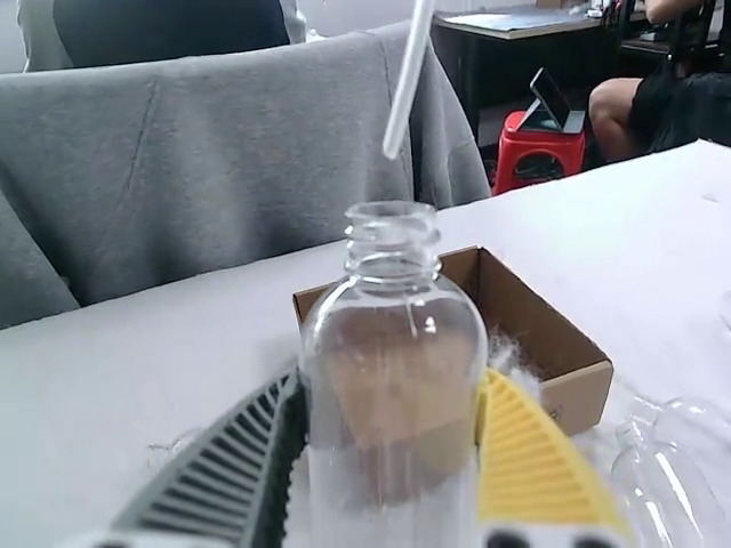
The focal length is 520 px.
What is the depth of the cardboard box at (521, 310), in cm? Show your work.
True size ≈ 13.7 cm
Opposite edges: (474, 248), (600, 415)
Size in the image = √((600 - 474)² + (415 - 248)²) = 209 px
Distance = focal length · true size / size in the image = 520 · 13.7 / 209 = 34.1 cm
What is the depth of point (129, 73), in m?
0.418
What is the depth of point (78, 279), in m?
0.509
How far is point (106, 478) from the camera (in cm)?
31.3
